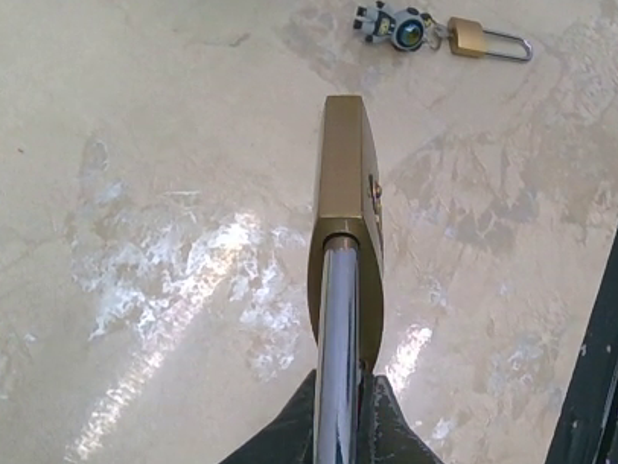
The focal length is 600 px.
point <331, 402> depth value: 3.7 in
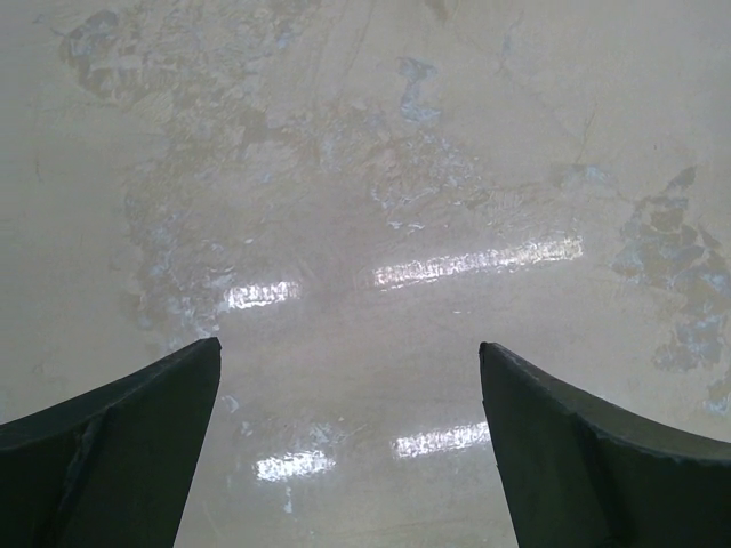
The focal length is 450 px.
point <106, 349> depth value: 13.1 in
